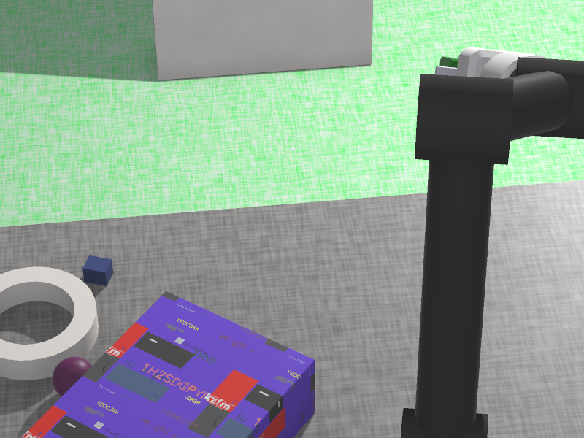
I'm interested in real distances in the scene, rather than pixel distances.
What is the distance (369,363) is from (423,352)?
34.6 centimetres

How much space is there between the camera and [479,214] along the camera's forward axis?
4.029 feet

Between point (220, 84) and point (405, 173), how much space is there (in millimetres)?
357

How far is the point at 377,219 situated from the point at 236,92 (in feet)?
4.219

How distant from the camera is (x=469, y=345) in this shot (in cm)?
127.0

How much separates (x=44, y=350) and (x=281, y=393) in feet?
0.727

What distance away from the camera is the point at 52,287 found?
5.480ft

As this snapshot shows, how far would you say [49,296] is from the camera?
5.510 ft

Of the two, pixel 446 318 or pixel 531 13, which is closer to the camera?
pixel 446 318

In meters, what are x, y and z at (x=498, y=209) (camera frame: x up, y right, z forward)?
(0.008, 0.190, 1.767)

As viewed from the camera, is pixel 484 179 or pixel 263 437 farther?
pixel 263 437

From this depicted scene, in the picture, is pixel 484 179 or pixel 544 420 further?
pixel 544 420

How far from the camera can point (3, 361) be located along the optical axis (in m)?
1.605

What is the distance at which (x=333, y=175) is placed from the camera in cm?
286.9

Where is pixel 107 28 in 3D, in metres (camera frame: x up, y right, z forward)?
(0.312, -0.302, 3.146)

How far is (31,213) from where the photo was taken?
2.814m

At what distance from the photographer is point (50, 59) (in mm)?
3087
